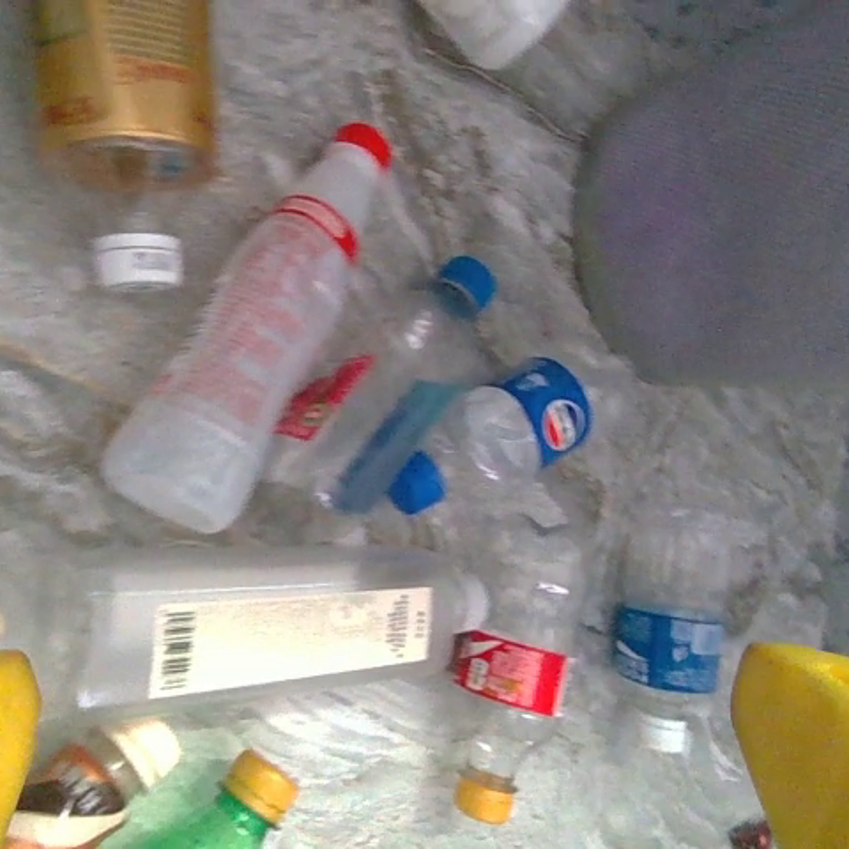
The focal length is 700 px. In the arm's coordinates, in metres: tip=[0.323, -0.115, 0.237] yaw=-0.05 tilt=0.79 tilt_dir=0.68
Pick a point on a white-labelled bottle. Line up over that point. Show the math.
White-labelled bottle: at (266, 639)
Going straight down, the gripper lands at: (42, 536)
Gap right in the image: about 0.069 m
Gap up in the image: about -0.039 m
Image right, in the arm's axes = (cos(yaw), sin(yaw)) = (cos(-0.05), sin(-0.05)) = (0.999, -0.050)
Image up, in the arm's axes = (-sin(yaw), cos(yaw)) = (0.050, 0.999)
Move = gap right * image right + gap up * image up = 0.069 * (0.999, -0.050) + (-0.039) * (0.050, 0.999) = (0.067, -0.042) m
Target = tip + move = (0.323, -0.115) + (0.067, -0.042) = (0.390, -0.157) m
Length of the move = sqrt(0.067^2 + (-0.042)^2) = 0.079 m
Lined up before the move (within 0.02 m)? 0.079 >= 0.02, so no
